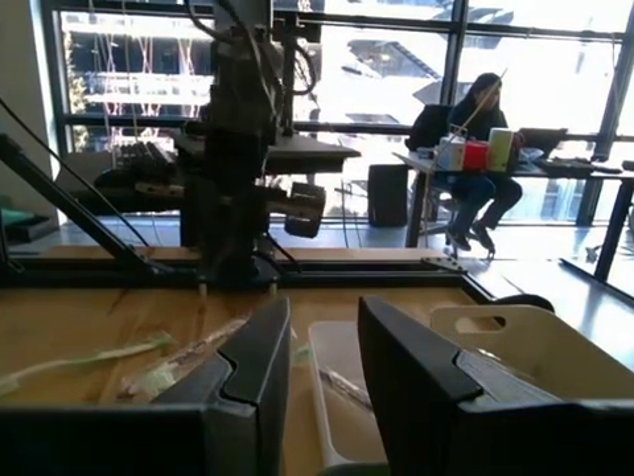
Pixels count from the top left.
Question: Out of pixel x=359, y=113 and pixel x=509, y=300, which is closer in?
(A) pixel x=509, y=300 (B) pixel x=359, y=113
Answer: (A) pixel x=509, y=300

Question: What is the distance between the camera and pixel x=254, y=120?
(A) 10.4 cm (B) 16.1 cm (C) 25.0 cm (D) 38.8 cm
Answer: (D) 38.8 cm

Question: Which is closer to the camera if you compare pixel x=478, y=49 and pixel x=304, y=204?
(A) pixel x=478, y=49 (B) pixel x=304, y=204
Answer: (B) pixel x=304, y=204

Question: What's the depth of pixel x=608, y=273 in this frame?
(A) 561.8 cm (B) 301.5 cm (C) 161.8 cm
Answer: (B) 301.5 cm

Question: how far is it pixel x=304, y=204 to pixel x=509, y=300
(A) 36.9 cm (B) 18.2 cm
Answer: (A) 36.9 cm

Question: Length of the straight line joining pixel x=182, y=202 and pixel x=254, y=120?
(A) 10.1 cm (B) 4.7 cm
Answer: (A) 10.1 cm

